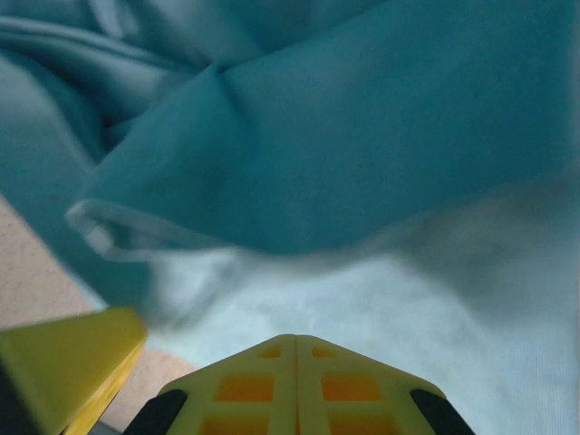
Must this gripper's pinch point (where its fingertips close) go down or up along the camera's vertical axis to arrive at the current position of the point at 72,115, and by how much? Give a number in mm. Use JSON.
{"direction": "up", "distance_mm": 80}

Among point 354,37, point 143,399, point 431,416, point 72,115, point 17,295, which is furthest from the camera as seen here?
point 17,295

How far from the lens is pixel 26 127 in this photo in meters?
0.16

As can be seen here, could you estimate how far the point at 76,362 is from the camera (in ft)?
0.34

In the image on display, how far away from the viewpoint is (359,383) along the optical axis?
0.233ft

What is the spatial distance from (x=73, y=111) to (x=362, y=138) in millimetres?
123

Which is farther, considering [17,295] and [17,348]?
[17,295]

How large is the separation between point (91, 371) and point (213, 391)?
64 mm

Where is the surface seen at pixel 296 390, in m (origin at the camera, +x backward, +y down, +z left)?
(-0.063, 0.030, -0.001)

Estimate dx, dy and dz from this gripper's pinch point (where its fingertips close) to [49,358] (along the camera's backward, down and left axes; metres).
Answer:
(-0.008, 0.005, 0.071)

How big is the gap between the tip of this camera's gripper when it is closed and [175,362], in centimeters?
18.1

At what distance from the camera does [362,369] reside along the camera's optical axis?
7.1 cm

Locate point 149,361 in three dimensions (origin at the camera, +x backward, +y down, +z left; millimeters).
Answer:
(-262, 104, 105)

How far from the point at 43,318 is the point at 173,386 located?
1.144 ft

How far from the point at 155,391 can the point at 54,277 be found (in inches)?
4.74

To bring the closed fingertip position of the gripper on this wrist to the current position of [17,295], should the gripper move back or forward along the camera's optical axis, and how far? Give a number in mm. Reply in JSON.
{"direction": "forward", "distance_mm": 242}

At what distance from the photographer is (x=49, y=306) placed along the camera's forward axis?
30.8 cm

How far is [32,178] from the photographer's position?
0.559 ft

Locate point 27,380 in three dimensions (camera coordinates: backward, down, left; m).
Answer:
(-0.095, 0.043, 0.071)

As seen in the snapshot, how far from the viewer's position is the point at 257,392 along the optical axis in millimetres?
72

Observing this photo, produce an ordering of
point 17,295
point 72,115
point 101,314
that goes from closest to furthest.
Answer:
point 101,314
point 72,115
point 17,295

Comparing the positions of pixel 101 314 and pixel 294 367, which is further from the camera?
pixel 101 314

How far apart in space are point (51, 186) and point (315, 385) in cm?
16.4

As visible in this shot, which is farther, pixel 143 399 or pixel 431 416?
pixel 143 399

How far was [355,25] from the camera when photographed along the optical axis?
3.44 inches

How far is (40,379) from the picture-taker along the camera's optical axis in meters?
0.10
